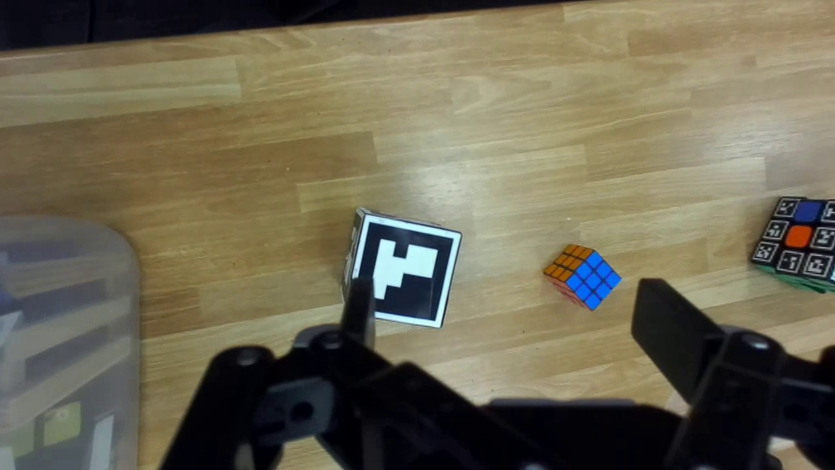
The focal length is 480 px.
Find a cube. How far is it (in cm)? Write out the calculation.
Position in the image: (584, 278)
Edges: (560, 253), (605, 298)
Size in pixels = sqrt((605 - 560)^2 + (298 - 253)^2) = 64 px
True size: about 4.1 cm
Distance = focal length * true size / size in pixels = 480 * 4.1 / 64 = 30.7 cm
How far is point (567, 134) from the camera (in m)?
0.325
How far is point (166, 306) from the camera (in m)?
0.292
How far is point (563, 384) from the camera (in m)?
0.349
